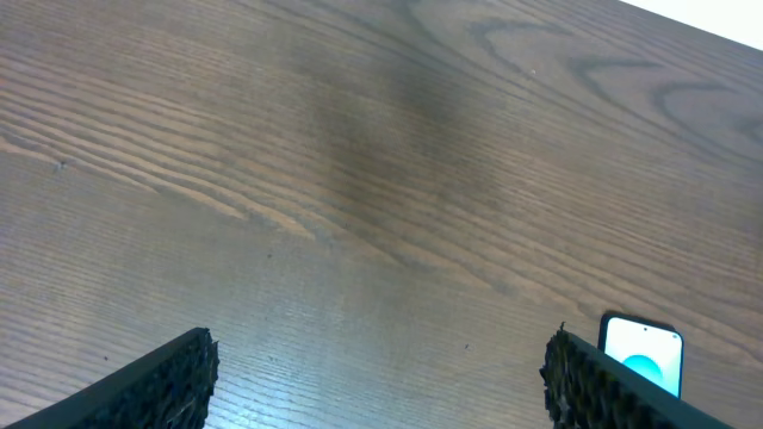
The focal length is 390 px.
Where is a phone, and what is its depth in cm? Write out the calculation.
Position in the image: (639, 341)
Edges: (602, 318), (682, 367)
Apparent size = √((682 - 602)² + (367 - 318)²) = 94 px
Physical size ≈ 8.2 cm
Depth = focal length × physical size / apparent size = 390 × 8.2 / 94 = 34.0 cm
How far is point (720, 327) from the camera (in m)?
0.36
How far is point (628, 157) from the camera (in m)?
0.39
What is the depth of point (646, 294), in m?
0.36
